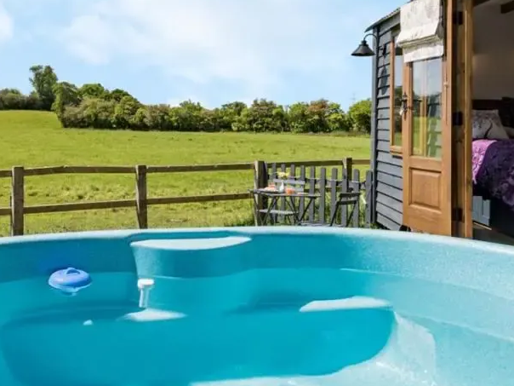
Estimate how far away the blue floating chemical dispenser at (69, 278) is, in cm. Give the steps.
Endpoints: (49, 275), (89, 285)
Physical span: about 22.3 cm
Span in pixels = sqrt((89 - 49)^2 + (285 - 275)^2) = 41 px
Focal length: about 620 px
Distance from the camera = focal length * physical span / span in pixels = 620 * 22.3 / 41 = 337.2 cm
